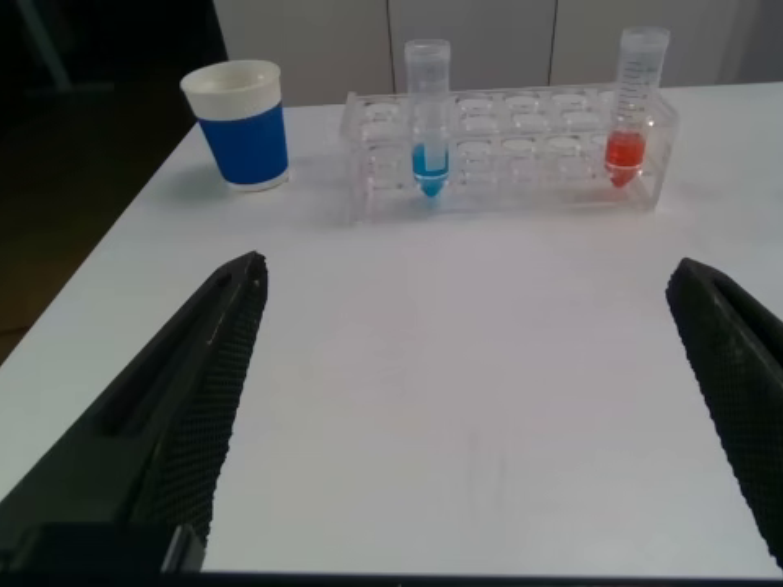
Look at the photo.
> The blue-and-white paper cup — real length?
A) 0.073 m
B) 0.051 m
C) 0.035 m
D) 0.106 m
D) 0.106 m
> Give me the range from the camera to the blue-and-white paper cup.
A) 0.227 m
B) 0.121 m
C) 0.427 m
C) 0.427 m
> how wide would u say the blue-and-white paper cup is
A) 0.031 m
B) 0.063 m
B) 0.063 m
